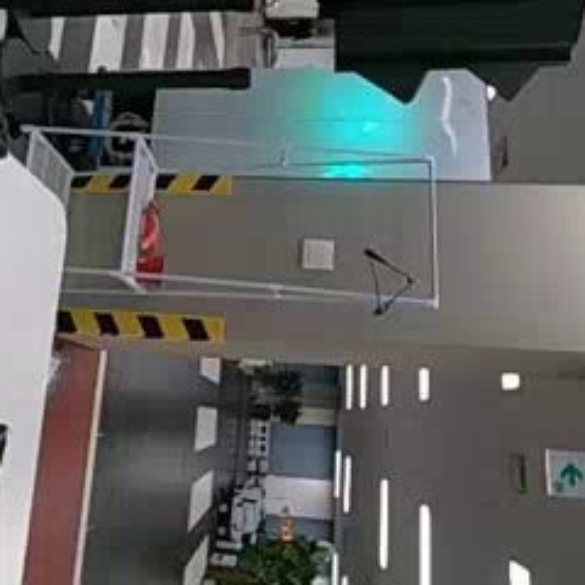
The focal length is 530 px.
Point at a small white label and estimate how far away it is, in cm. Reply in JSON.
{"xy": [571, 464], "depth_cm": 268.9}
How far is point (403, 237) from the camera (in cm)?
213.9
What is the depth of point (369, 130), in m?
2.333
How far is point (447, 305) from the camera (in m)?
2.043
